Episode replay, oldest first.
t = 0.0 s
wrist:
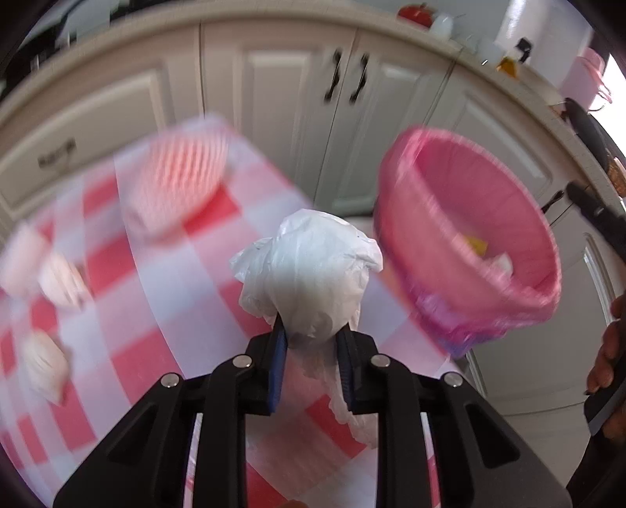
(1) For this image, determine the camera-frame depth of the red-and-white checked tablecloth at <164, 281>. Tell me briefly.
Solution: Roughly 0.175m.
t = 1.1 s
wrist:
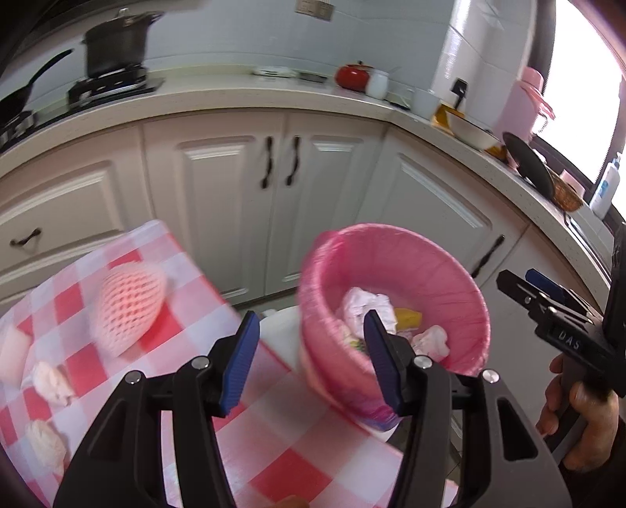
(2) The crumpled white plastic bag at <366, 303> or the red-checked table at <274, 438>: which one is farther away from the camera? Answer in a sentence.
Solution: The farther one is the crumpled white plastic bag.
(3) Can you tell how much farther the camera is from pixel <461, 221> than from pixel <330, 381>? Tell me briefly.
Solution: 0.251m behind.
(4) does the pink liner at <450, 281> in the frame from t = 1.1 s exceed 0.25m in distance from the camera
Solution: yes
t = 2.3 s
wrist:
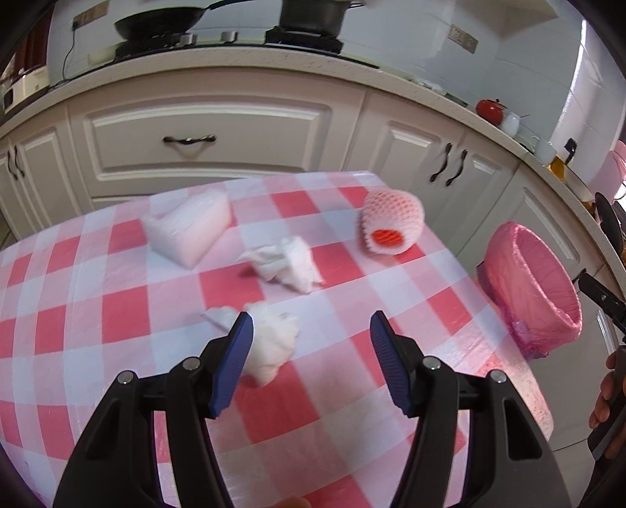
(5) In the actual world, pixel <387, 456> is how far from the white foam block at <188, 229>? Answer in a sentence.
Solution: I'd say 0.265m.
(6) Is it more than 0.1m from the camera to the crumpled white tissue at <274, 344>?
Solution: yes
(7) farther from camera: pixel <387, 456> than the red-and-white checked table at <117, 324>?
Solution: no
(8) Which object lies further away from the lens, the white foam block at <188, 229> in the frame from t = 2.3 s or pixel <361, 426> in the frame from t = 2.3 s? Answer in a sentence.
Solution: The white foam block at <188, 229> in the frame from t = 2.3 s is further away.
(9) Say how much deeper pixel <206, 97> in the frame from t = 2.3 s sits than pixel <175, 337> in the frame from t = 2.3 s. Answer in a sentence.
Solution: My estimate is 0.203m.
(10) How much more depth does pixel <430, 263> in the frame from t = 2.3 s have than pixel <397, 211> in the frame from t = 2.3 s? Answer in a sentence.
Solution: Pixel <430, 263> in the frame from t = 2.3 s is 0.046m farther back.
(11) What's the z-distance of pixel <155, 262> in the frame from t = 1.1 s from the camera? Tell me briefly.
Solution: Looks like 0.291m.
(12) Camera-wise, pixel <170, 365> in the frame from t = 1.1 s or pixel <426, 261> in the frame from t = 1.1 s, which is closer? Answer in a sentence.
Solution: It's pixel <170, 365> in the frame from t = 1.1 s.
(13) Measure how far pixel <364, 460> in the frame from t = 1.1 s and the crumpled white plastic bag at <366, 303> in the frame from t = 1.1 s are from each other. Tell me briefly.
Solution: Just about 0.213m.
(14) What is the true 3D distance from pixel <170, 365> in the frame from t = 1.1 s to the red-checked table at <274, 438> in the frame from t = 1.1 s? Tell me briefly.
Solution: 0.129m
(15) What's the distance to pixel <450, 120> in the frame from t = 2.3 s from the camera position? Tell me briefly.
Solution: Roughly 0.457m from the viewpoint.
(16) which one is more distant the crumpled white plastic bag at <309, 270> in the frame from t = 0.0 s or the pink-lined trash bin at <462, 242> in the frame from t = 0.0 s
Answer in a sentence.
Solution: It's the pink-lined trash bin.
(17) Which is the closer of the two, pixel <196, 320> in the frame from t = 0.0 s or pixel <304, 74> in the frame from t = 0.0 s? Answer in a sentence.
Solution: Pretty sure it's pixel <196, 320> in the frame from t = 0.0 s.
